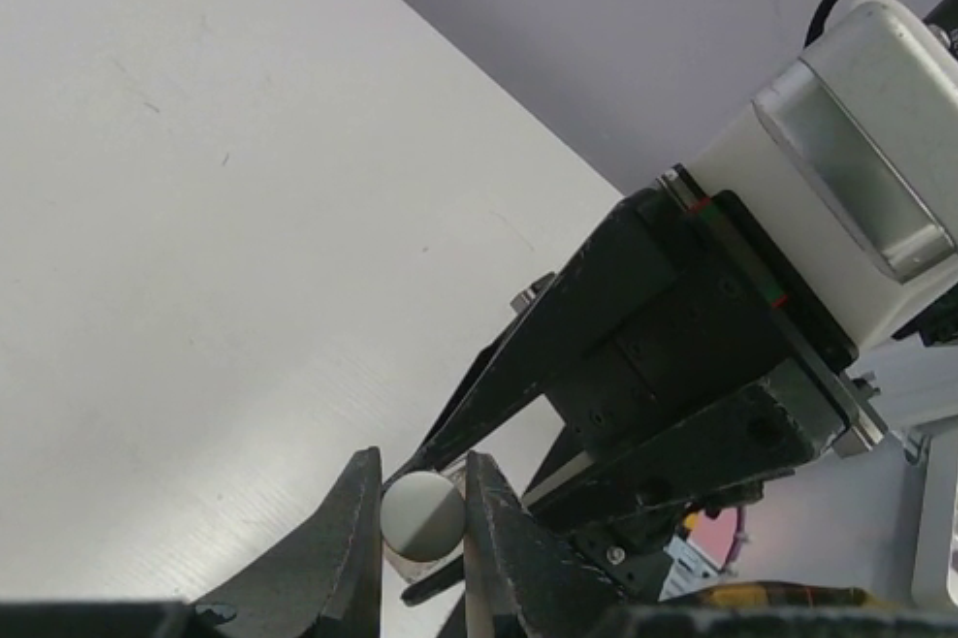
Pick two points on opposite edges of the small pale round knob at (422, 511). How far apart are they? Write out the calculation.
Actual size: about 1.5 cm
Opposite edges: (422, 472), (422, 561)
Apparent size = 561 - 472 = 89 px
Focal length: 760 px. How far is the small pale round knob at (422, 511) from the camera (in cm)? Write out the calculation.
Distance from the camera = focal length * actual size / apparent size = 760 * 1.5 / 89 = 12.8 cm
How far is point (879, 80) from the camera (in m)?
0.12
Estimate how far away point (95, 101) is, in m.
0.56
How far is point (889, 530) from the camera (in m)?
0.72
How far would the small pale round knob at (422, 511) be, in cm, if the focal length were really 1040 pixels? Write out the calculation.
Distance from the camera = focal length * actual size / apparent size = 1040 * 1.5 / 89 = 17.5 cm
